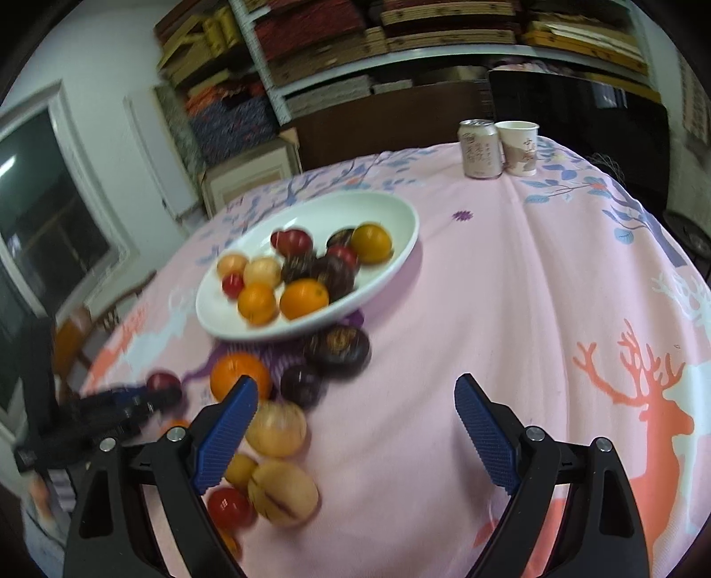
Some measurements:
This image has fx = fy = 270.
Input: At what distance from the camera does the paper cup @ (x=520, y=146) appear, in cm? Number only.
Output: 30.7
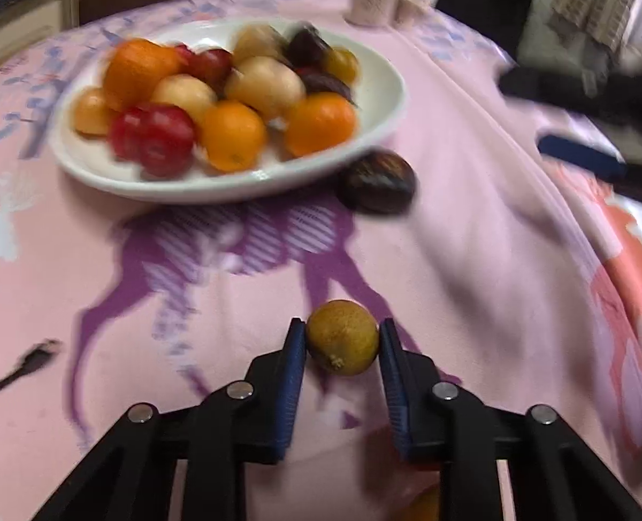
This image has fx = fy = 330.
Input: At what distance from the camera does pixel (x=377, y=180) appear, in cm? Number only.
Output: 16.4
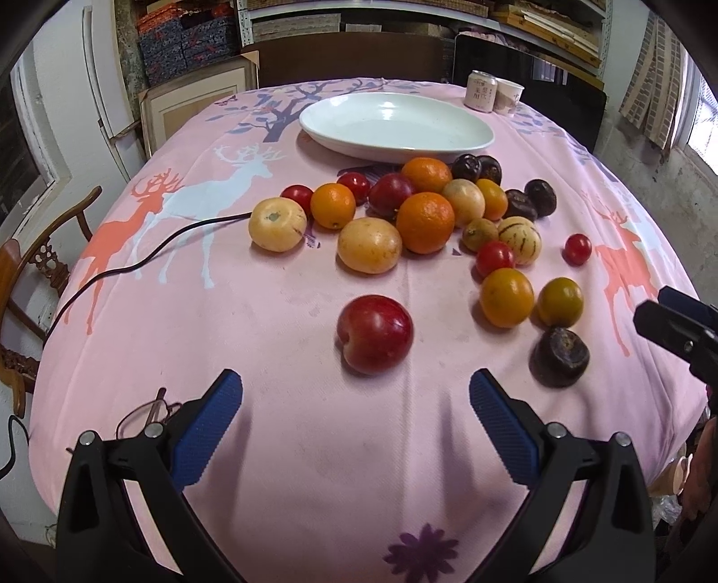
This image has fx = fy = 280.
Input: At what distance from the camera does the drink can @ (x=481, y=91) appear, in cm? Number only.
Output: 41.1
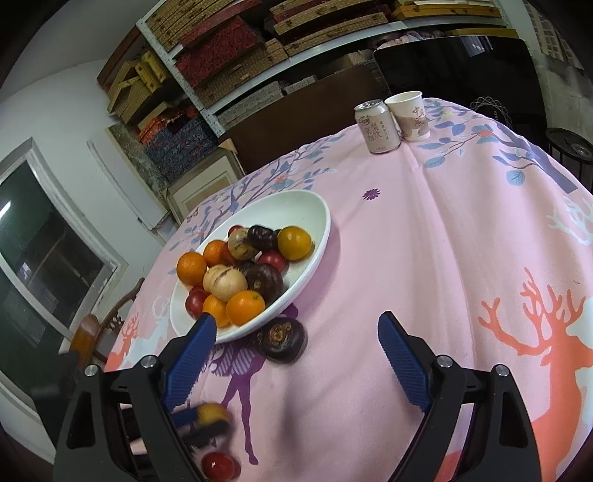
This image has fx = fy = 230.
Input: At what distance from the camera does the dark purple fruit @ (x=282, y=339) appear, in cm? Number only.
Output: 18.1
